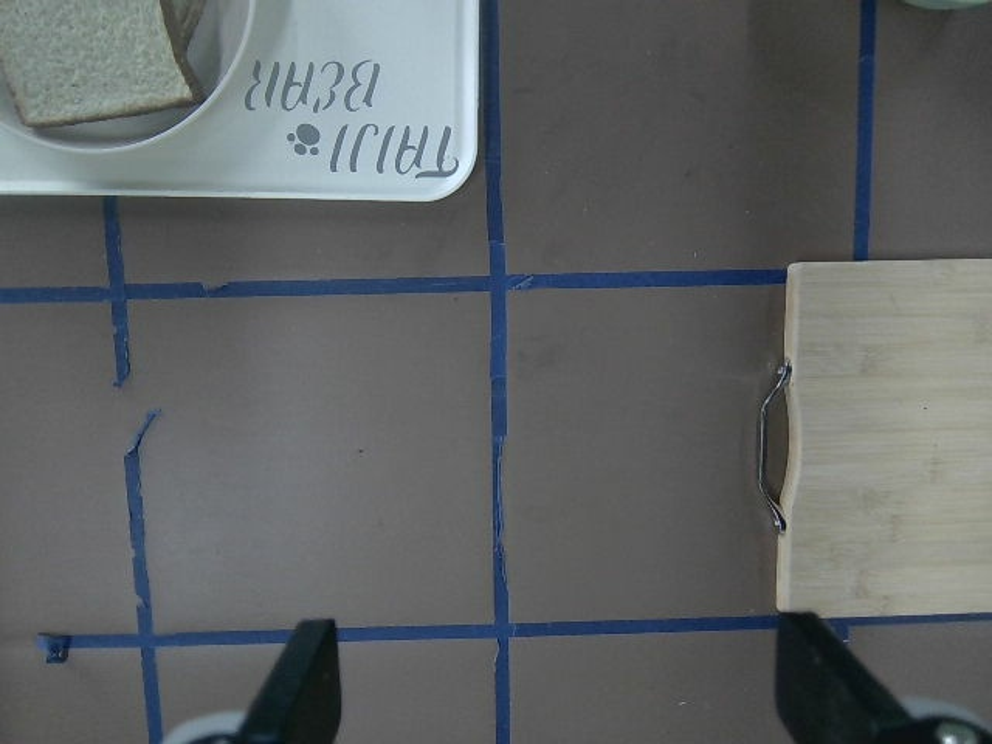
<question>Would you need to slide right to line up with the bread at [86, 62]? Answer in JSON.</question>
<answer>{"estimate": false}</answer>
<question>Identify whether the end effector should move up or down in the wrist image to point at the bread at [86, 62]. Answer in JSON.</question>
<answer>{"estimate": "up"}</answer>
<question>how much further forward from the fingertips to the bread at [86, 62]
(in inches) Answer in JSON.</question>
<answer>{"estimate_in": 10.9}</answer>
